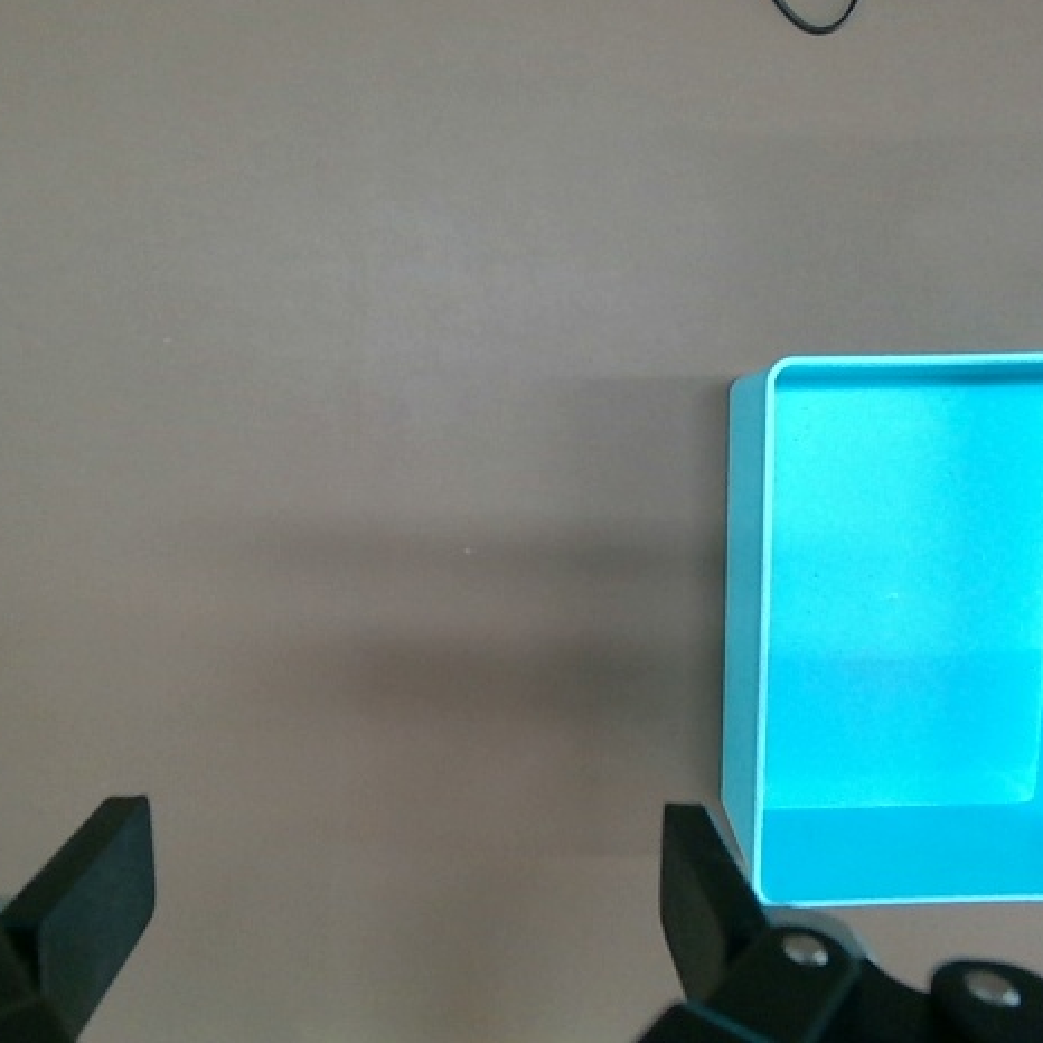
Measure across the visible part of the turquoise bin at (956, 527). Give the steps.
True size ≈ 33.5 cm
Opposite edges: (953, 356), (953, 900)
Size in the image = 900 - 356 = 544 px
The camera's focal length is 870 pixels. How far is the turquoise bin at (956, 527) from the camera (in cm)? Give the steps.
Distance from the camera = focal length * true size / size in the image = 870 * 33.5 / 544 = 53.6 cm
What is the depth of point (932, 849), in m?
0.55
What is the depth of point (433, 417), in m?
0.57
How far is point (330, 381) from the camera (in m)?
0.57
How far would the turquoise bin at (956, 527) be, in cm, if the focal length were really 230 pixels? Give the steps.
Distance from the camera = focal length * true size / size in the image = 230 * 33.5 / 544 = 14.2 cm
